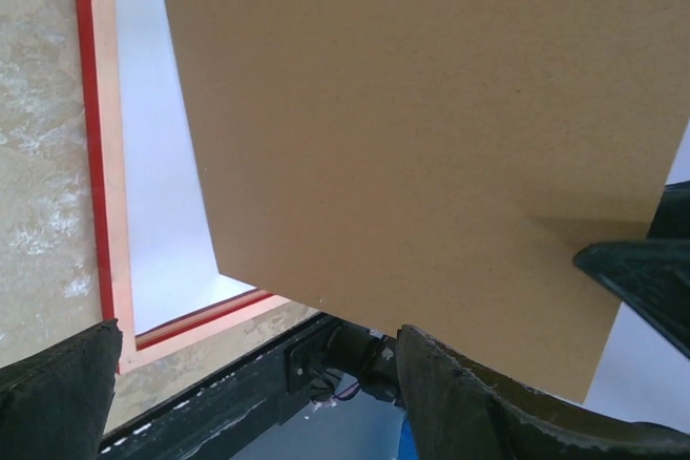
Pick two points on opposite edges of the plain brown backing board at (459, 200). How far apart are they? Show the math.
Actual size: about 30.9 cm
Edges: (205, 200), (657, 200)
Size in pixels = 657 - 205 = 452 px
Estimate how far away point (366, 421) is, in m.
0.826
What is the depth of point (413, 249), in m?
0.281
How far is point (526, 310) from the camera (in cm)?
25.6
